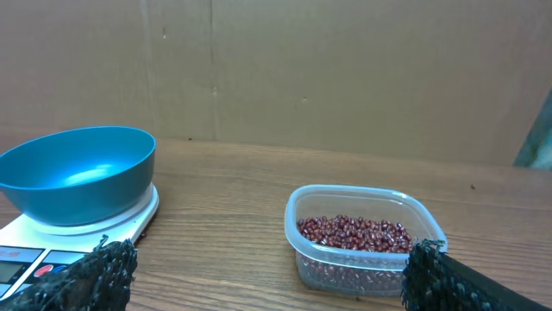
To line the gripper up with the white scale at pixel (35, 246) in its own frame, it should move 0.260 m to the left and 0.146 m down.
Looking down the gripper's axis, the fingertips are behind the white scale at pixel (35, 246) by 0.160 m.
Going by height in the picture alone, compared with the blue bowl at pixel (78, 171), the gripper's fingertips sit lower.
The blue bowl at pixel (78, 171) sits 0.408 m from the gripper's fingertips.
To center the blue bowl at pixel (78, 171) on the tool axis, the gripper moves 0.280 m to the left and 0.115 m down.
